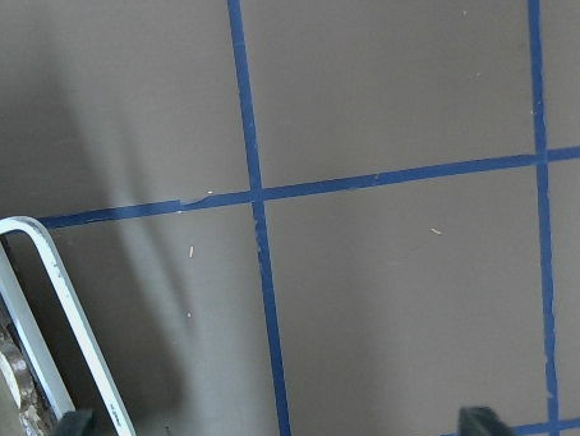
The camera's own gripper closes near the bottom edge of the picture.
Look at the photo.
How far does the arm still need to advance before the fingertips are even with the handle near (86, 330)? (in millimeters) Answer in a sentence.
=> Along the gripper's pointing direction, the handle near (86, 330) lies ahead of the fingertips by 178 mm.
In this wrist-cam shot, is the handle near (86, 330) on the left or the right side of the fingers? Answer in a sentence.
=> In the photo, the handle near (86, 330) is found to the left of the gripper.
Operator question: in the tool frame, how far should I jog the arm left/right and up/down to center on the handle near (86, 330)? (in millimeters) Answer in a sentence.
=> Aligning the claw with the handle near (86, 330) in the end effector's frame takes 100 mm to the left and 30 mm down.
